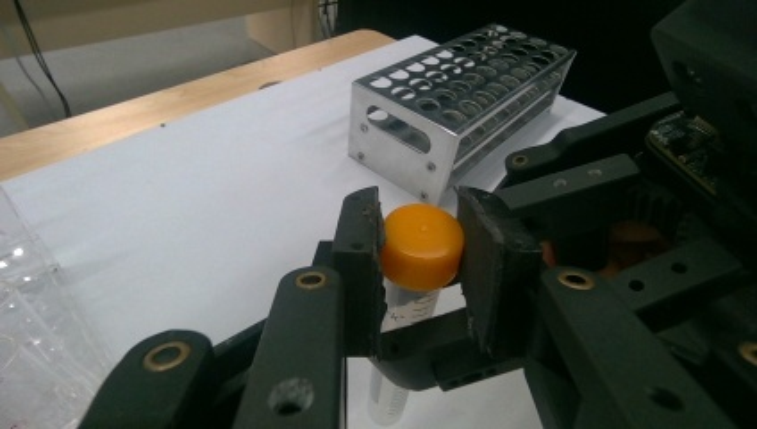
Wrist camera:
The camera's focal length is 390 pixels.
Q: In the actual world, the perforated metal rack at x=443, y=104 is how far from the orange cap at x=422, y=252?
A: 9.1 inches
Q: Measure the width of the perforated metal rack at x=443, y=104 from the image.
A: 4.3 inches
Q: Estimate the camera's range to the orange cap at x=422, y=252.
A: 3.6 inches
